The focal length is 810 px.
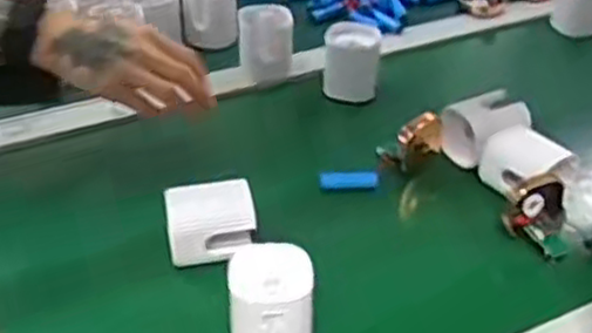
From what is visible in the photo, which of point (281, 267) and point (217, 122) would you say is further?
point (217, 122)

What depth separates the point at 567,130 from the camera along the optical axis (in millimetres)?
1012

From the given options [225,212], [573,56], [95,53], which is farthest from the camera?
[573,56]

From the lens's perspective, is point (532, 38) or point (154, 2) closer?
point (154, 2)

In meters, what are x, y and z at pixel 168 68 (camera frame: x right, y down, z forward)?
(-0.110, -0.084, 0.703)

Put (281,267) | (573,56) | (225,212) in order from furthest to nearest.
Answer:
(573,56) → (225,212) → (281,267)

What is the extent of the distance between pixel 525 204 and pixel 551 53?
0.435m

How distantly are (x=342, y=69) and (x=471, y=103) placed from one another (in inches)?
6.29

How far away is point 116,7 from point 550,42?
1.795ft

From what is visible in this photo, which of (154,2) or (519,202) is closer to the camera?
(519,202)

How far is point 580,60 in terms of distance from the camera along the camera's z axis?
39.91 inches

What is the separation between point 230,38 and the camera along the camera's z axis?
35.58 inches

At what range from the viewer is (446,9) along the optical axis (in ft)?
3.474

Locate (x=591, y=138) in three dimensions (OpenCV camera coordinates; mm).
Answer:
(364, -34, 990)

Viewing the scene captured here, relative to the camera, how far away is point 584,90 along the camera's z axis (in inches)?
39.46

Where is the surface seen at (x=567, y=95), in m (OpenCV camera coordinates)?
(0.345, -0.090, 1.020)

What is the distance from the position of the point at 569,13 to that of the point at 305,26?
335 millimetres

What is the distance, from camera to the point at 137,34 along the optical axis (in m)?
0.702

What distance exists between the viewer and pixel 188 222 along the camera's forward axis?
61.8 cm

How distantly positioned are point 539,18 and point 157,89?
569mm

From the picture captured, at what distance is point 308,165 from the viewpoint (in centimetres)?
90.3

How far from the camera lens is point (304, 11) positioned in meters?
1.005

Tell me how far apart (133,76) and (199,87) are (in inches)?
2.33
